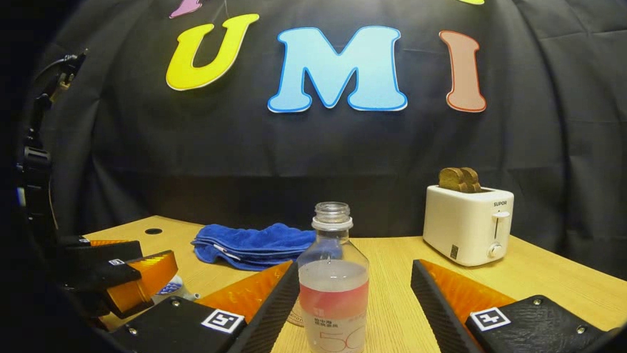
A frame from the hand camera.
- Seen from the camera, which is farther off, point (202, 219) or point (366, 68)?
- Point (202, 219)
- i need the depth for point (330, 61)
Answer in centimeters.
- Approx. 55.0 cm
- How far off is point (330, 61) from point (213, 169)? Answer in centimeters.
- Approx. 47.2 cm
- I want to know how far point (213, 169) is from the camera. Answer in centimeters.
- Approx. 63.2 cm
